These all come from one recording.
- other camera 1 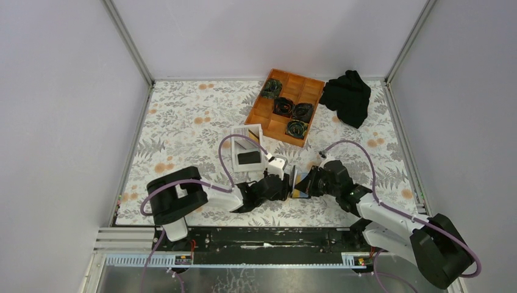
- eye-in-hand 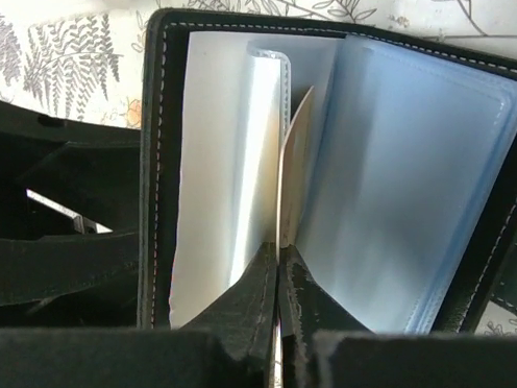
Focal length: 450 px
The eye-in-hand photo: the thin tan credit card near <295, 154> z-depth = 13.5 centimeters.
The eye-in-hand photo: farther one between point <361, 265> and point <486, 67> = Point <361, 265>.
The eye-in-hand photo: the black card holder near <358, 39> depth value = 14.5 centimeters.
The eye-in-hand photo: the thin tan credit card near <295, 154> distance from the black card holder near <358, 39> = 4.5 centimeters.
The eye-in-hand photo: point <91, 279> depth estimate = 13.4 centimeters.
